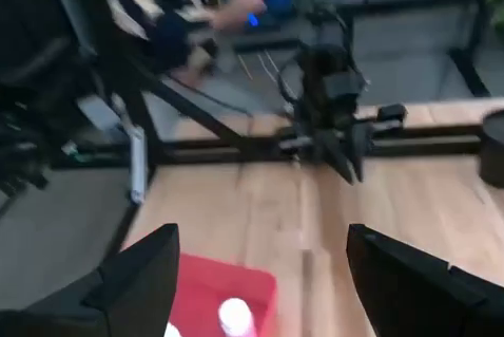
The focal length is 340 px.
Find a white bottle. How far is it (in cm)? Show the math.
Position in the image: (235, 315)
Edge pixels: (223, 331), (252, 318)
Apparent span = √((252 − 223)² + (331 − 318)²) = 32 px
Actual span ≈ 3.8 cm
Distance from the camera = focal length × actual span ÷ apparent span = 340 × 3.8 ÷ 32 = 40.4 cm
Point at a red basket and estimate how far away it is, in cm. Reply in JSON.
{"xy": [214, 281], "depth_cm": 50.8}
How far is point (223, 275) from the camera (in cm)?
48.9
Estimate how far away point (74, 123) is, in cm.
83.6
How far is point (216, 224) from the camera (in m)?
0.623
